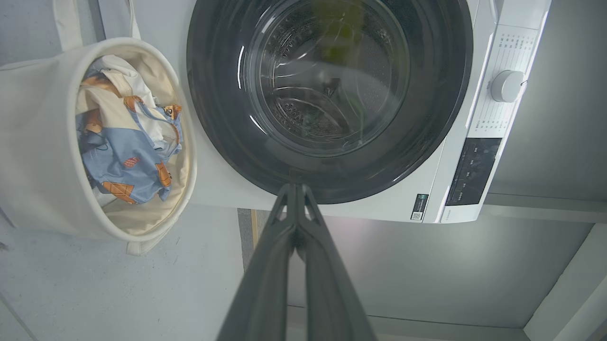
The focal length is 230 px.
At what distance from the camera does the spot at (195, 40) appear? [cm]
40 centimetres

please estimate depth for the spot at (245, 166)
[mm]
481 millimetres

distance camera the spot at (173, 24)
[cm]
43 centimetres

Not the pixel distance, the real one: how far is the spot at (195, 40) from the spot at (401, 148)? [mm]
418 millimetres

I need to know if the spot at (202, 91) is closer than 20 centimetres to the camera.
nope

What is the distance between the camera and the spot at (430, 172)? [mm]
474 millimetres

